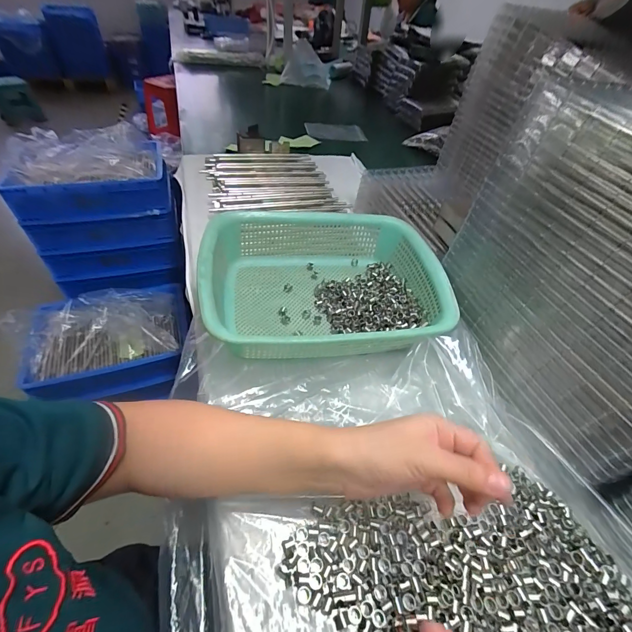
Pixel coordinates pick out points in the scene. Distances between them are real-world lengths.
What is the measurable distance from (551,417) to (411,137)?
888 millimetres

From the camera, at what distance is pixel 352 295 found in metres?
0.475

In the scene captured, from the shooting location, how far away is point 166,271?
1.171 m

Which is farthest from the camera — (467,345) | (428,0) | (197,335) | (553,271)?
(428,0)

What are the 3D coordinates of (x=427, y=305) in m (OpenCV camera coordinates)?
(0.146, -0.014, 0.440)

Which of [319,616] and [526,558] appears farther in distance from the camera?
[526,558]

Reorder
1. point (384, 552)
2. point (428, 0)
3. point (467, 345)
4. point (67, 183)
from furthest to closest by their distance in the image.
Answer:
point (428, 0) → point (67, 183) → point (467, 345) → point (384, 552)

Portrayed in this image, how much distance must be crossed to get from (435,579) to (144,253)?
1.150 meters

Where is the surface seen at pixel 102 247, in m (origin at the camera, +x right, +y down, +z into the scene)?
(-0.671, -0.216, 1.053)

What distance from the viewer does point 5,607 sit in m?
0.161

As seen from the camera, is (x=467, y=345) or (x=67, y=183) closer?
(x=467, y=345)

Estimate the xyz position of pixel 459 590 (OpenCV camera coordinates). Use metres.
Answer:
(0.111, 0.212, 0.258)

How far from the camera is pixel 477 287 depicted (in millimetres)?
392

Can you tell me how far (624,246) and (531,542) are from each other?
257mm

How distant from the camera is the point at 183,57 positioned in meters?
1.395

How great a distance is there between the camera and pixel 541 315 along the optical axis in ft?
1.067

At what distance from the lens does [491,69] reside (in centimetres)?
52.0

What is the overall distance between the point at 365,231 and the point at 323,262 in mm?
79

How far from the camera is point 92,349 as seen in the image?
3.028 ft

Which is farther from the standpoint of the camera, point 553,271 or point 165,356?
point 165,356

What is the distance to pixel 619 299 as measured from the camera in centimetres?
26.1

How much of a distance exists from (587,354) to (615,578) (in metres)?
0.181

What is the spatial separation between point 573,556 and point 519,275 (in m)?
0.251
